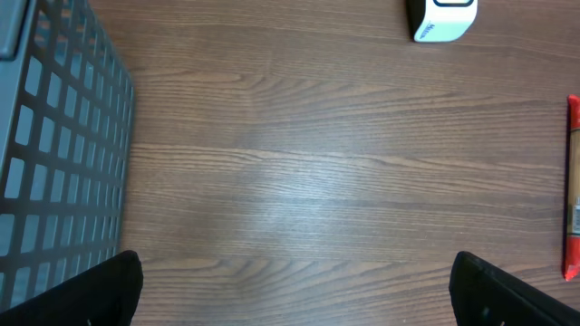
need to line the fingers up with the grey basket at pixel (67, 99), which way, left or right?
left
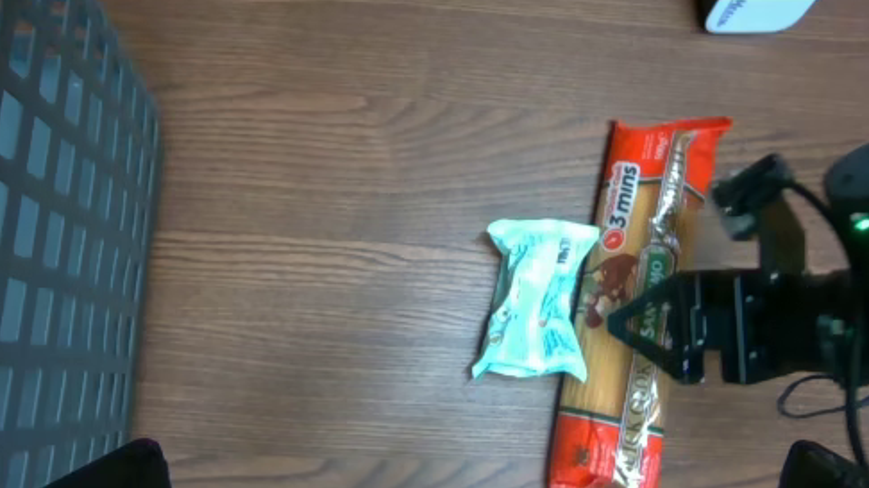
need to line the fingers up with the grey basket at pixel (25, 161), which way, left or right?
left
